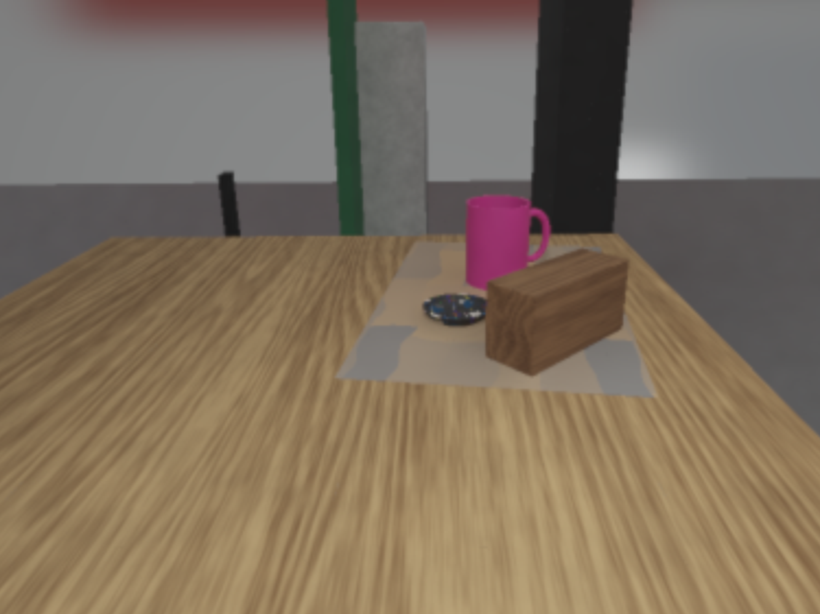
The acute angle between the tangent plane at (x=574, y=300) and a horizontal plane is 90°.
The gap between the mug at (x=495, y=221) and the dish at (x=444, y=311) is 5.7 cm.
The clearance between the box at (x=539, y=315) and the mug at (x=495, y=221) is 10.7 cm.
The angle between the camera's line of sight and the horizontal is 22°.
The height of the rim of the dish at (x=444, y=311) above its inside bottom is 1.2 cm.
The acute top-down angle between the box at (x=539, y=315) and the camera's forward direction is 49°.
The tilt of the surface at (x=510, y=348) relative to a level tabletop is 90°.
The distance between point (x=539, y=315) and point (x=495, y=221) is 23.5 cm.
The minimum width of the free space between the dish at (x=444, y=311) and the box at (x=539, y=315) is 5.3 cm.
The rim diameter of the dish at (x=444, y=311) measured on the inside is 7.4 cm.
